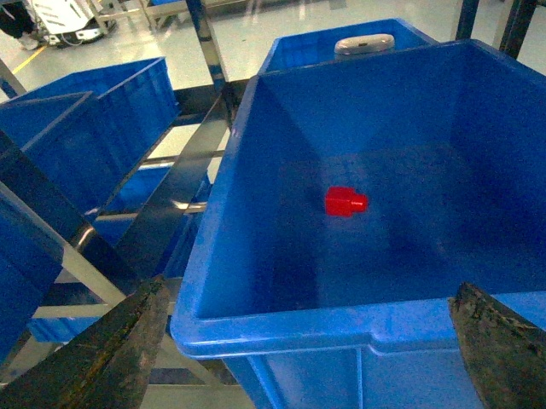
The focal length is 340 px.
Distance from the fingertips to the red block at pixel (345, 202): 40.6 centimetres.
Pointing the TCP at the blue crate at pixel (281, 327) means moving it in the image down.
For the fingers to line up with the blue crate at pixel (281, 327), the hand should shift 0.9 centimetres to the left.
